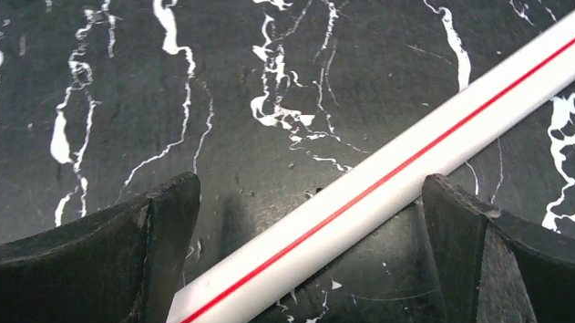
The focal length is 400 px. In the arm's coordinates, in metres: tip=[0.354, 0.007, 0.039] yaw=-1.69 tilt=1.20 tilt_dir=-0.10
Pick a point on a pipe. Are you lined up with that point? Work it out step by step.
Pipe: at (242, 286)
Spot straight below the gripper: (316, 195)
Error right in the image ≈ -0.025 m
Error up in the image ≈ -0.036 m
Image right, in the arm's axes = (cos(yaw), sin(yaw)) = (cos(-1.69), sin(-1.69)) = (-0.119, -0.993)
Image up, in the arm's axes = (-sin(yaw), cos(yaw)) = (0.993, -0.119)
Move = error right × image right + error up × image up = -0.025 × (-0.119, -0.993) + (-0.036) × (0.993, -0.119) = (-0.033, 0.029) m
Target = tip + move = (0.354, 0.007) + (-0.033, 0.029) = (0.321, 0.036) m
Length of the move = √((-0.033)² + 0.029²) = 0.044 m
Lined up (within 0.02 m)? 0.044 ≥ 0.02, so no
